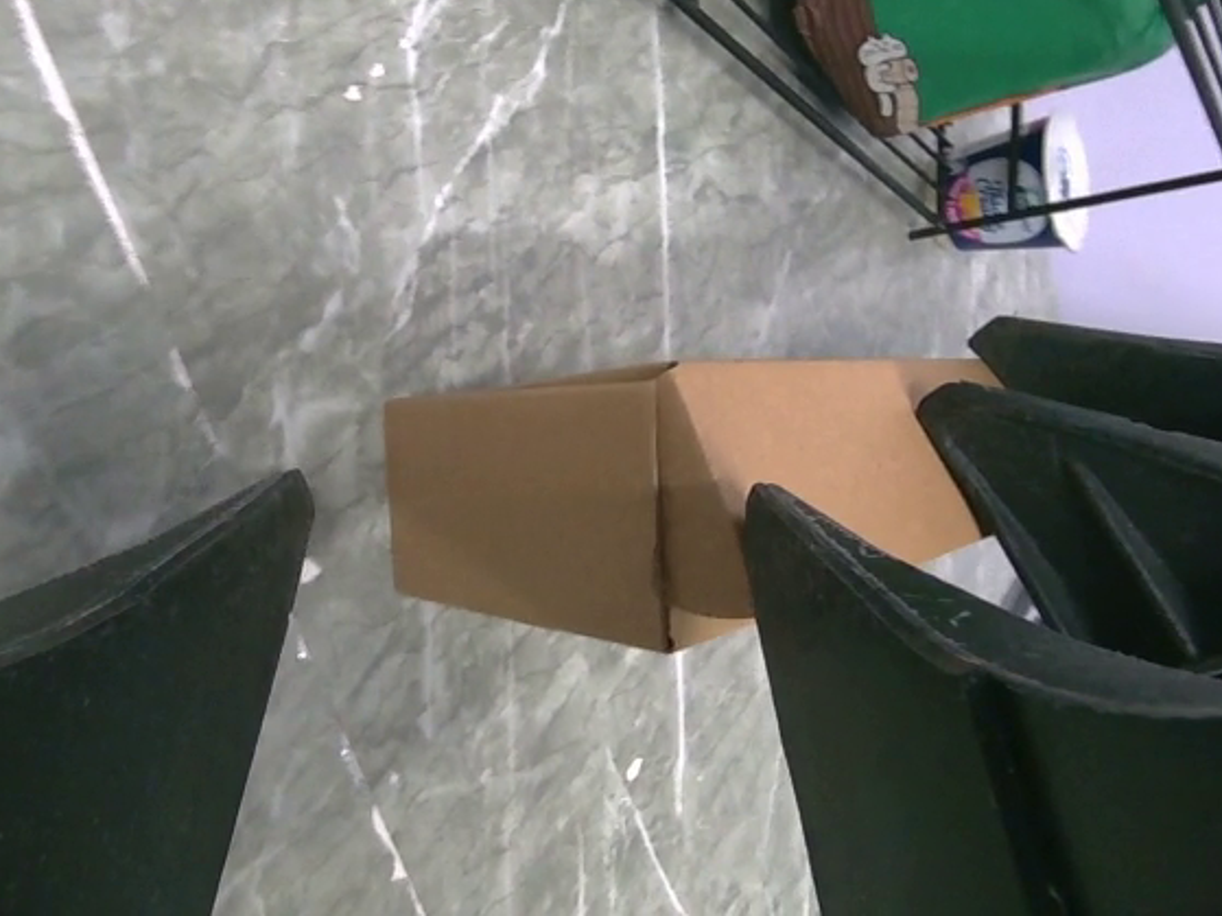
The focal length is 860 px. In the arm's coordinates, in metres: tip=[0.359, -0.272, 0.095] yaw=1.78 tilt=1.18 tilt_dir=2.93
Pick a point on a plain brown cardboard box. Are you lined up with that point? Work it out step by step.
Plain brown cardboard box: pixel (576, 506)
Going straight down, the gripper lands at: (301, 498)
Error right in the picture ≈ 0.025 m
Error up in the picture ≈ -0.001 m
Picture right, in the arm's axes = (cos(yaw), sin(yaw)) = (cos(1.78), sin(1.78)) = (-0.208, 0.978)
Picture up, in the arm's axes = (-sin(yaw), cos(yaw)) = (-0.978, -0.208)
Move = error right × picture right + error up × picture up = 0.025 × (-0.208, 0.978) + (-0.001) × (-0.978, -0.208) = (-0.004, 0.025) m
Target = tip + move = (0.359, -0.272) + (-0.004, 0.025) = (0.355, -0.247) m
Distance to move = √((-0.004)² + 0.025²) = 0.025 m
Lined up (within 0.02 m)? 0.025 ≥ 0.02, so no
